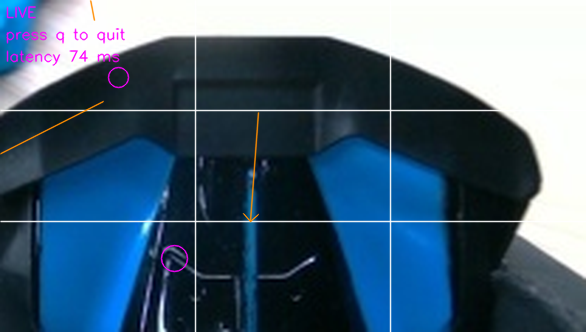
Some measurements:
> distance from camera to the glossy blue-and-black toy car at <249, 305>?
2.9 inches
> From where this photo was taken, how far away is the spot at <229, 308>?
2.9 inches
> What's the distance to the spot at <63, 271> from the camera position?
2.7 inches
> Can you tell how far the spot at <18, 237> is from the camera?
2.7 inches
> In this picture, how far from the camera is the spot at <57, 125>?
2.5 inches
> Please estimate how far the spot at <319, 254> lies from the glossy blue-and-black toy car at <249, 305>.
0.4 inches
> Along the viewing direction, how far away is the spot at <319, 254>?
3.0 inches
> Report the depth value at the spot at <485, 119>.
2.9 inches
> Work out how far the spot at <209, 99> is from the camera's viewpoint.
2.7 inches
